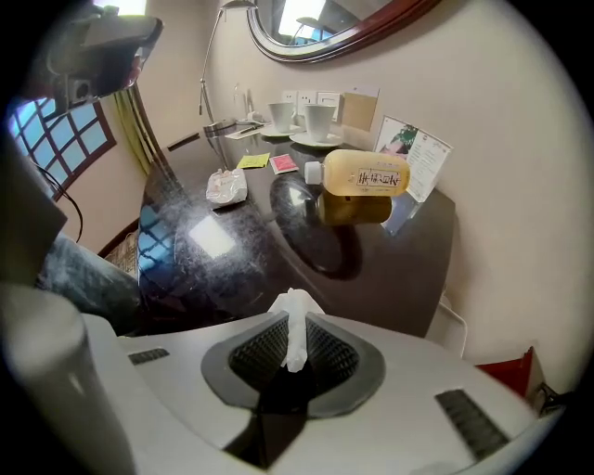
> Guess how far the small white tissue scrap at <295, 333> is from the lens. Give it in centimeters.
9.7 centimeters
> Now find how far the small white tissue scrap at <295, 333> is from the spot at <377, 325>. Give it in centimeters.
7.3 centimeters
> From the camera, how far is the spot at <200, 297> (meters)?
0.118 meters
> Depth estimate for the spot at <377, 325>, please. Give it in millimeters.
103 millimeters
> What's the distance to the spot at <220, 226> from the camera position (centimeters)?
17.0 centimeters
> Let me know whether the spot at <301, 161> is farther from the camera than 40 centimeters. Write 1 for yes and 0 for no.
0
